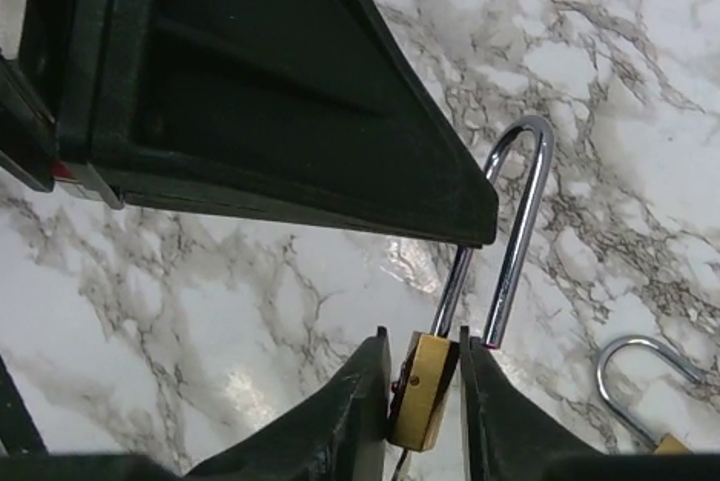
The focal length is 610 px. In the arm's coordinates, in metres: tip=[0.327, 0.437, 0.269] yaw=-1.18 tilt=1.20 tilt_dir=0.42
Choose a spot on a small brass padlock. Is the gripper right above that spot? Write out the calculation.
Small brass padlock: pixel (429, 369)
Where the gripper would land: (423, 353)
Gap right in the image ≈ 0.004 m
Gap up in the image ≈ -0.007 m
Image right, in the arm's axes = (cos(yaw), sin(yaw)) = (cos(-1.18), sin(-1.18)) = (0.381, -0.925)
Image up, in the arm's axes = (-sin(yaw), cos(yaw)) = (0.925, 0.381)
Move = gap right × image right + gap up × image up = 0.004 × (0.381, -0.925) + (-0.007) × (0.925, 0.381) = (-0.005, -0.006) m
New position = tip + move = (0.327, 0.437) + (-0.005, -0.006) = (0.322, 0.431) m
Distance to move = √((-0.005)² + (-0.006)²) = 0.008 m
Lined up (within 0.02 m)? 0.008 < 0.02, so yes
